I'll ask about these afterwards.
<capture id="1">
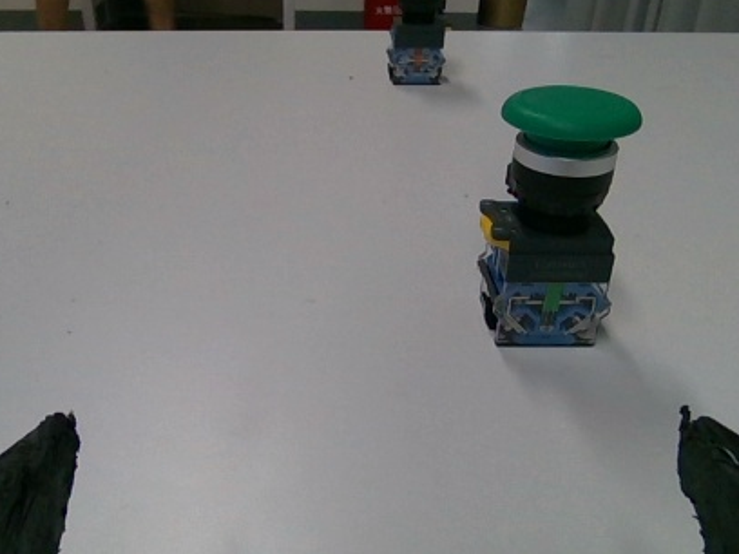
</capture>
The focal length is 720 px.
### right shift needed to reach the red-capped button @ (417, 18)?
yes

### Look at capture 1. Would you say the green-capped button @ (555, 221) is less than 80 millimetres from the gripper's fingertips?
no

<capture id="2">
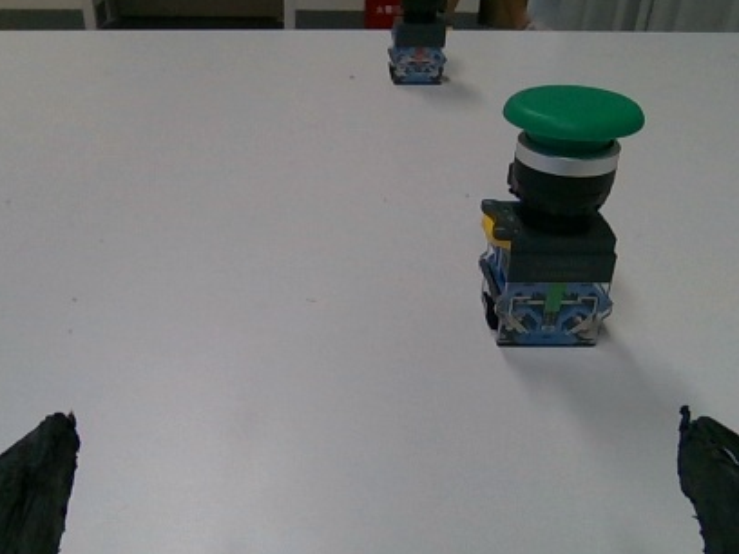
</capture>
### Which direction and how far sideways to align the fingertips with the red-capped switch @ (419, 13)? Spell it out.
right: sixty-three millimetres

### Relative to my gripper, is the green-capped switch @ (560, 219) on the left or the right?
right

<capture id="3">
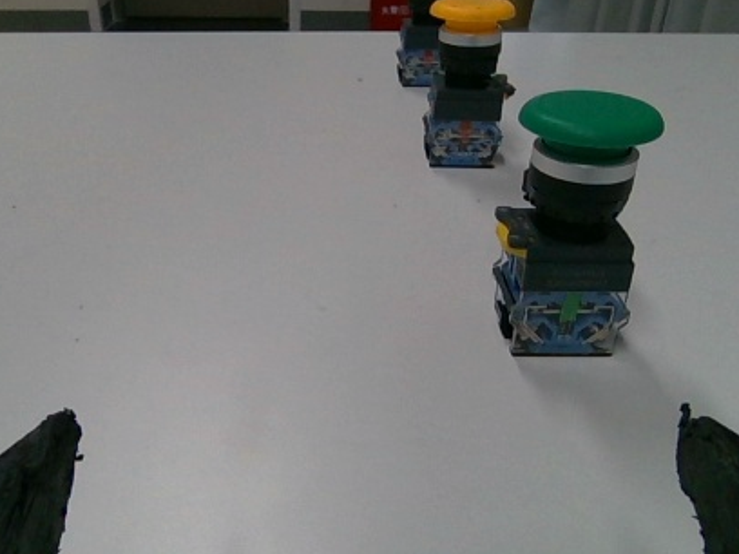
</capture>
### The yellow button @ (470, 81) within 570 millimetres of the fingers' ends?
yes

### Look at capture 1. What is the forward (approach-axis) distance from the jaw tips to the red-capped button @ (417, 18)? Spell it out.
four hundred nine millimetres

